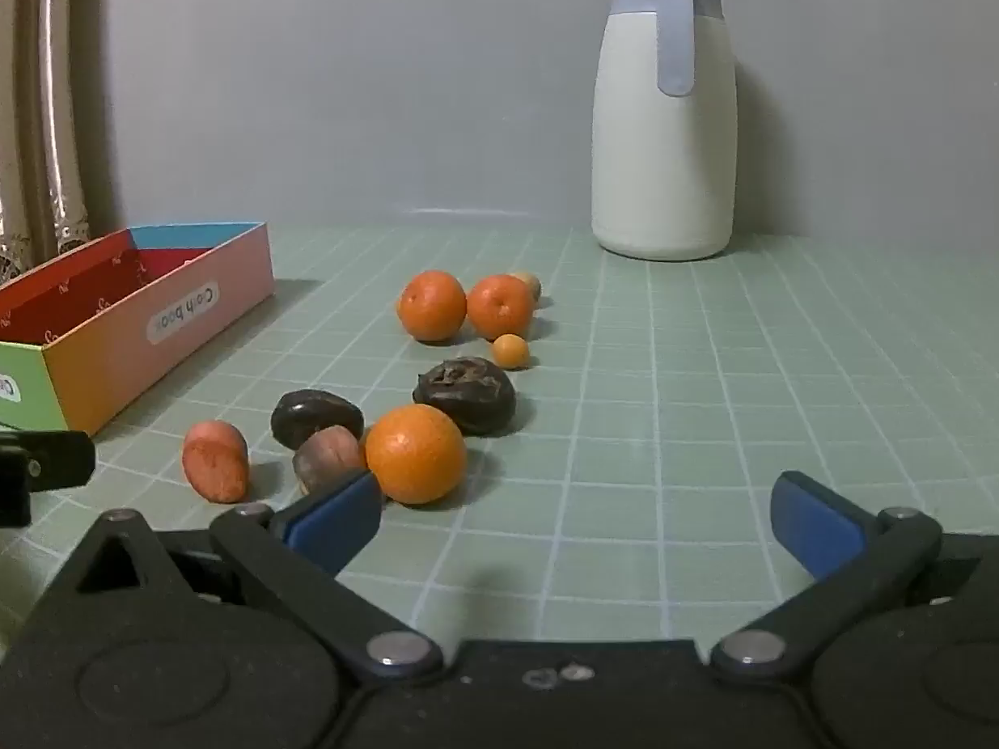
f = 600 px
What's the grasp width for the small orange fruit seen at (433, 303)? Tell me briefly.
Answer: Just about 4.4 centimetres.
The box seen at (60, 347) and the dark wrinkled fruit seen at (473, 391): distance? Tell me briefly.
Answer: Close to 22.4 centimetres.
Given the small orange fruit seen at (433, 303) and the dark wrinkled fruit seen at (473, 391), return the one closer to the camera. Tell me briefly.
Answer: the dark wrinkled fruit
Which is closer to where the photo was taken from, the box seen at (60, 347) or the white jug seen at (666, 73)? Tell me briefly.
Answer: The box is nearer the lens.
